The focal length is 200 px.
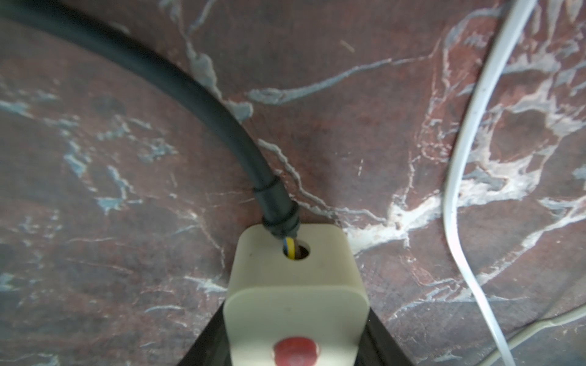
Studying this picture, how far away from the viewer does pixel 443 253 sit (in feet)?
0.352

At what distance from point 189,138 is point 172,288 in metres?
0.068

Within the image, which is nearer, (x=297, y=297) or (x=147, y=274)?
(x=297, y=297)

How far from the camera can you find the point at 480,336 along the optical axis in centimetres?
14.8

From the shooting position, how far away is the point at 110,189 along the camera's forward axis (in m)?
0.073

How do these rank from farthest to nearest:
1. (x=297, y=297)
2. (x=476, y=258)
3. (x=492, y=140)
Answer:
1. (x=476, y=258)
2. (x=492, y=140)
3. (x=297, y=297)

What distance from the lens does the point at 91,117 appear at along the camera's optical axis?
6.3cm

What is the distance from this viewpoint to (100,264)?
85 millimetres

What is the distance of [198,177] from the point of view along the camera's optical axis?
7.5 cm

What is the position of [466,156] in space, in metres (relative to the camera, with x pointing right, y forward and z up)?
(0.070, 0.082, 0.010)

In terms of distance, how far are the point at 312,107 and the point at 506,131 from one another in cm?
8.1

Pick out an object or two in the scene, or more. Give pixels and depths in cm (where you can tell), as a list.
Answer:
- red button (294, 350): 6.9 cm
- black cable (190, 91)

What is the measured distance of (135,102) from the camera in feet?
0.206

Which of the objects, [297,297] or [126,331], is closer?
[297,297]

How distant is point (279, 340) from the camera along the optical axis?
0.227ft

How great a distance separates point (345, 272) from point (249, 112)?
0.194 feet

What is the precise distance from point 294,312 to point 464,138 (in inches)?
3.42

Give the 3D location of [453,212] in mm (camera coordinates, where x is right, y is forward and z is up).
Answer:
(74, 94, -13)
